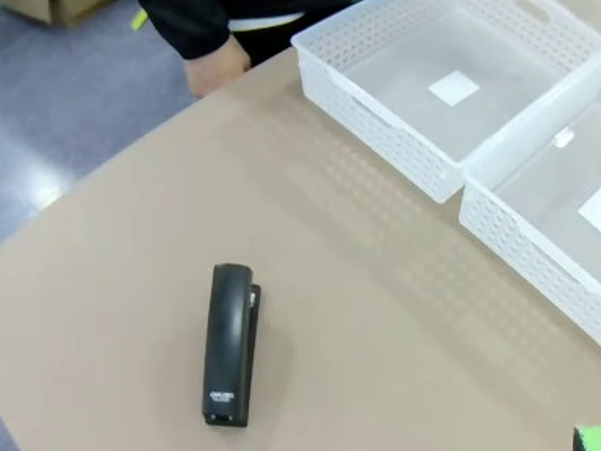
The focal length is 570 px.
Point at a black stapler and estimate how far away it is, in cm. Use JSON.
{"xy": [233, 315], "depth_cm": 40.2}
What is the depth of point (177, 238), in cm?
48.4
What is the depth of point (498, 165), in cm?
50.8
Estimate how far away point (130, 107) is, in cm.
171.0
